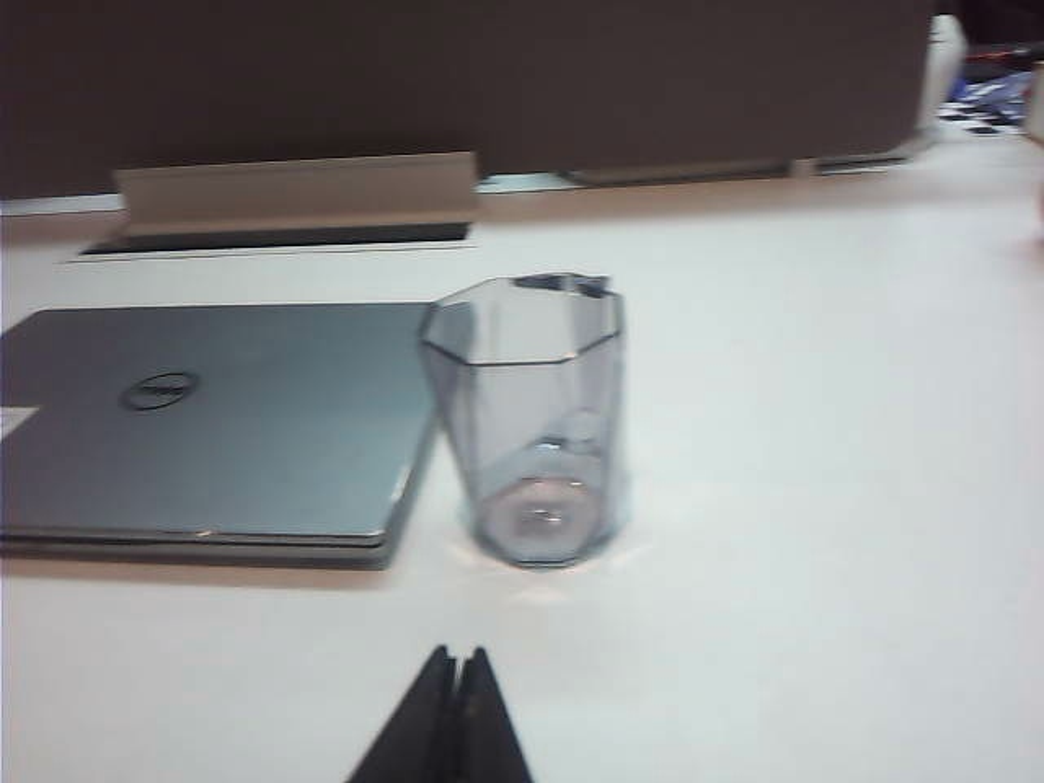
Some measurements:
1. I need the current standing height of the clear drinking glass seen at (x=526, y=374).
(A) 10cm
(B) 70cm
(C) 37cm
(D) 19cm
A
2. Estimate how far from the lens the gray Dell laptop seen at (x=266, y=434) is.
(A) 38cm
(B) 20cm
A
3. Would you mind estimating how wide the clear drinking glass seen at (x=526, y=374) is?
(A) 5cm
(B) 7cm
B
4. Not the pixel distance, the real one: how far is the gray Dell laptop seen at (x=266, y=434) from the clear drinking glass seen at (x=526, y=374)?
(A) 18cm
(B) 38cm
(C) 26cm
A
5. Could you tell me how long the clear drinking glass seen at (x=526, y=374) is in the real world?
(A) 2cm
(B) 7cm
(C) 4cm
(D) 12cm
D
